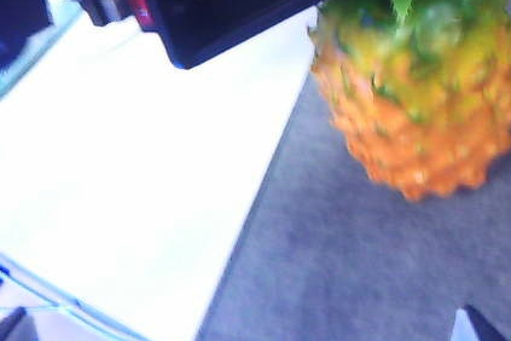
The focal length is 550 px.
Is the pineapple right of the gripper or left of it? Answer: Right
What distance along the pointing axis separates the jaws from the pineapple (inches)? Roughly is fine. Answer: ~5 inches
